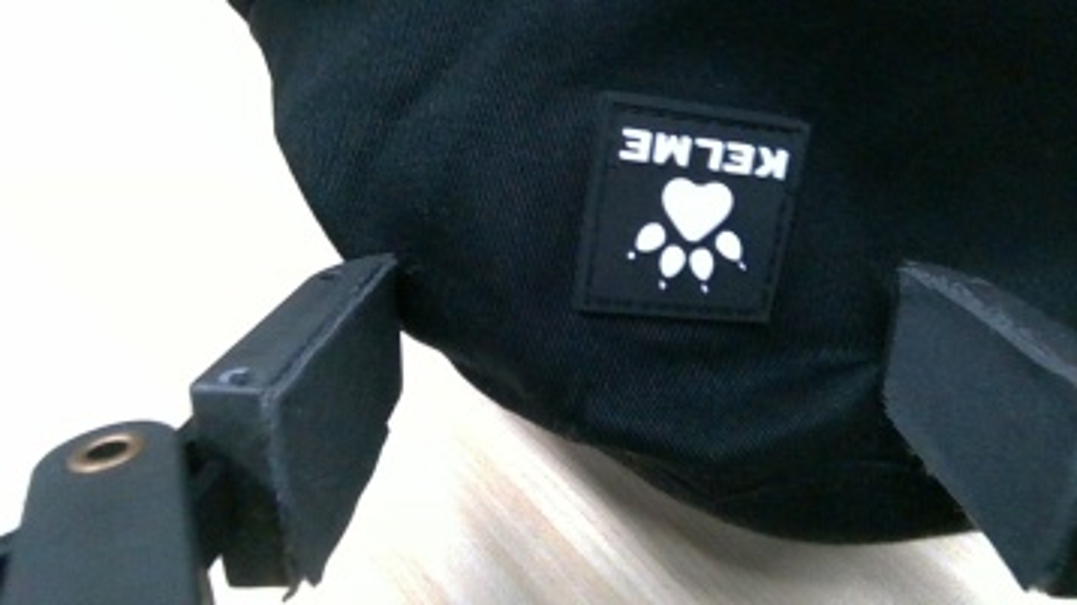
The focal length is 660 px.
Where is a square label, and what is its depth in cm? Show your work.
Location: (693, 203)
Edge pixels: (678, 317), (704, 108)
Span in pixels = √((704 − 678)² + (317 − 108)²) = 211 px
True span ≈ 2.7 cm
Depth = focal length × true span ÷ span in pixels = 660 × 2.7 ÷ 211 = 8.4 cm
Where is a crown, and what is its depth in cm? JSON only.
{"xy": [783, 79], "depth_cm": 8.1}
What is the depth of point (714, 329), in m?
0.087
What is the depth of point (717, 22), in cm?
7.7
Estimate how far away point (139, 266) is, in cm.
21.0
